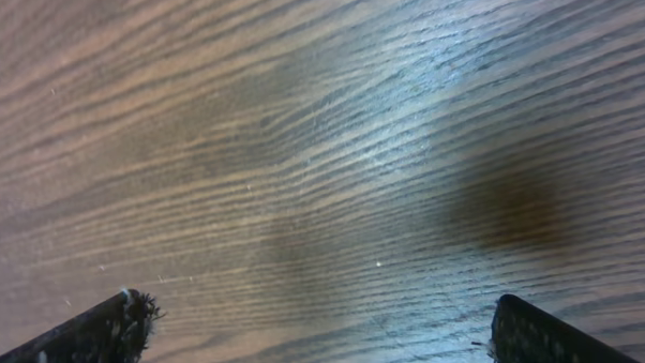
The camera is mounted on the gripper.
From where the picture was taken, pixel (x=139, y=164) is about 173 millimeters away.
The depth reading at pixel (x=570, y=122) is 107 millimeters.
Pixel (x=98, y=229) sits 192 millimeters from the camera.
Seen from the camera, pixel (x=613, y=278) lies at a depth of 109 millimeters.
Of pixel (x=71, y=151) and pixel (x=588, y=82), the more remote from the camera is pixel (x=71, y=151).
